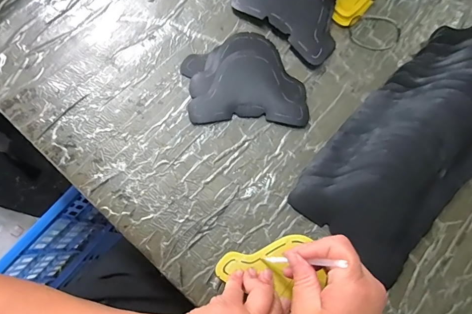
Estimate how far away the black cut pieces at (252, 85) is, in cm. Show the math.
Edges: (189, 89), (305, 89)
True size ≈ 13.8 cm
Size in pixels = 305 - 189 = 116 px
Focal length ≈ 330 px
Depth = focal length · true size / size in pixels = 330 · 13.8 / 116 = 39.3 cm
